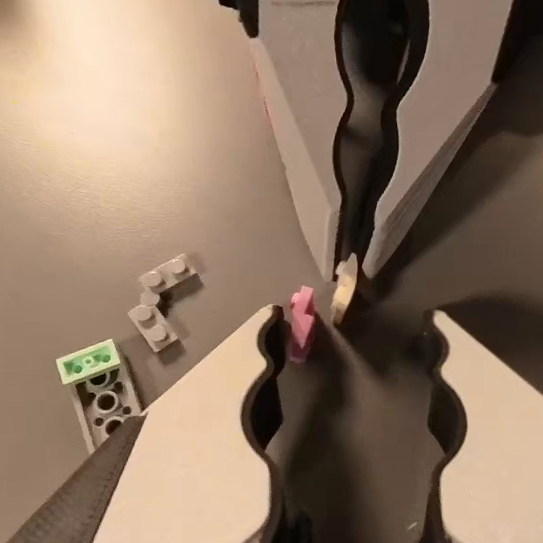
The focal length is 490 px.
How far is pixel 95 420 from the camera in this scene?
144 millimetres

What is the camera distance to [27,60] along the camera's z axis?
0.700ft

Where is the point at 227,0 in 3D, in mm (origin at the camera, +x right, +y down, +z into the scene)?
(-9, -78, 172)

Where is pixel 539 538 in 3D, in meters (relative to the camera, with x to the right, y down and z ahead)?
(0.038, 0.038, 0.059)

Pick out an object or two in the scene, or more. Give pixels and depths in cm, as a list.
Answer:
- bench [29,160]: 19.3 cm

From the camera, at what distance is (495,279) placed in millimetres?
154

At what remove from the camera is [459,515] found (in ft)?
0.21

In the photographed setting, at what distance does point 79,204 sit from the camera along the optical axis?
0.18 meters

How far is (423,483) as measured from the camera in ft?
0.42

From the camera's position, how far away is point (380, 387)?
0.14m

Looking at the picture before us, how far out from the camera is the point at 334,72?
5.13 inches
